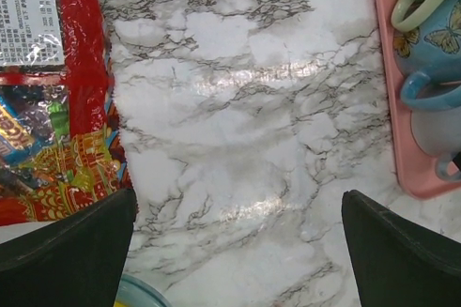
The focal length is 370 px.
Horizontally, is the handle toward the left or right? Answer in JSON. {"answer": "right"}
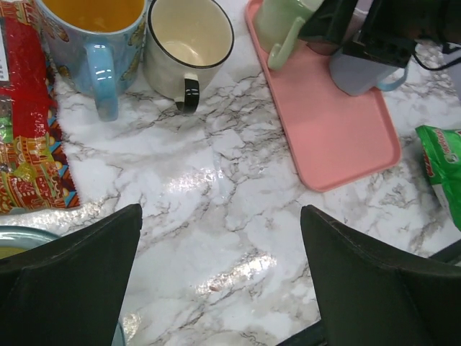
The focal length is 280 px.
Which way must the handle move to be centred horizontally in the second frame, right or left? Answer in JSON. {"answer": "right"}
